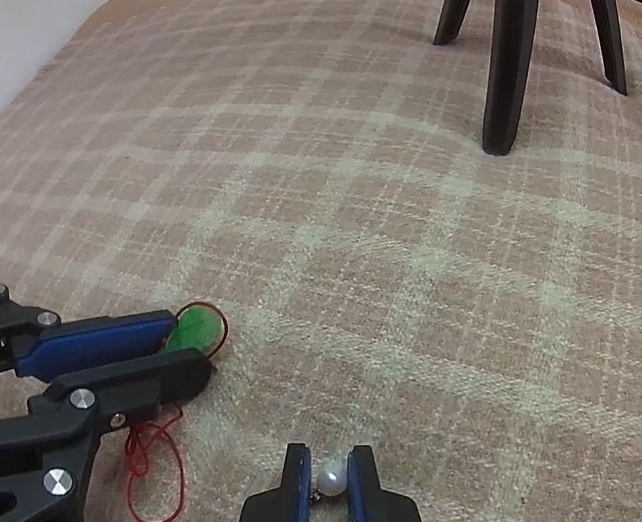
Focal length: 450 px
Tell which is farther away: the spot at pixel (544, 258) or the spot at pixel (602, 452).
The spot at pixel (544, 258)
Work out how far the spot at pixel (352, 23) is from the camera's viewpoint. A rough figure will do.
Around 28 centimetres
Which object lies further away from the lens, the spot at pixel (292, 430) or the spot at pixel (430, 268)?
The spot at pixel (430, 268)
